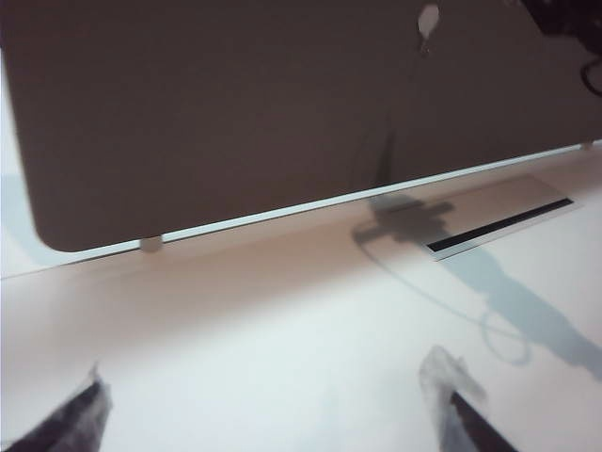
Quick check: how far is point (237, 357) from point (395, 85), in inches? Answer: 14.1 inches
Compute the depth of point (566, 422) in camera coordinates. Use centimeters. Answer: About 37.7 centimeters.
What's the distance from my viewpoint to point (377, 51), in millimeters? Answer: 468 millimeters.
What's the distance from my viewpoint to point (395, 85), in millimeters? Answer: 514 millimeters.
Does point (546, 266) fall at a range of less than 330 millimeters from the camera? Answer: No
